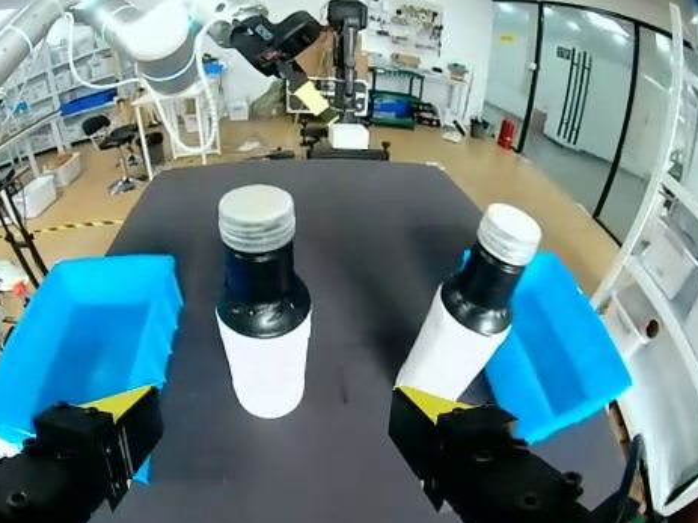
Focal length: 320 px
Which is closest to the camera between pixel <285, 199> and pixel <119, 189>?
pixel <285, 199>
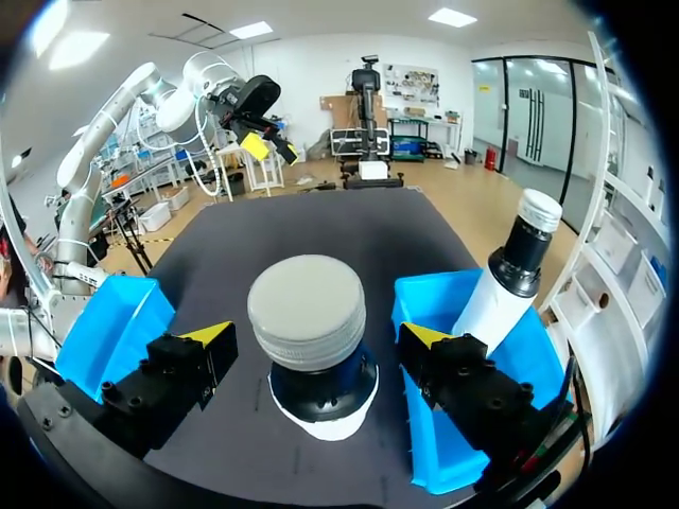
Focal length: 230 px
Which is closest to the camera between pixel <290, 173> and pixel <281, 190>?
pixel <281, 190>
